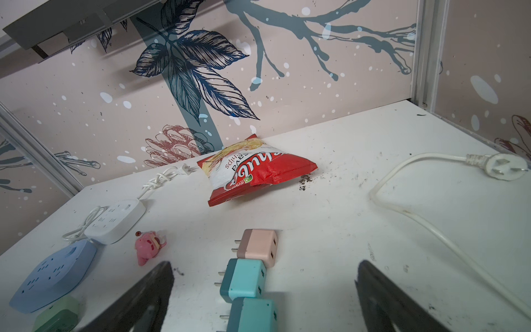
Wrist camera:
Query: Which vertical way does the arm shift, in its camera's picture, to aim straight at the teal plug near x=253, y=313?
Result: Down.
Query: Depth reading at the blue socket block near x=244, y=279?
Result: Approx. 8.4 inches.
Query: The blue socket block near x=244, y=279 sits on which side of the fingers, left or right?
Result: Left.
Query: how far do I still have to push forward to be even with the teal plug near x=253, y=313
Result: Approx. 1.6 inches.
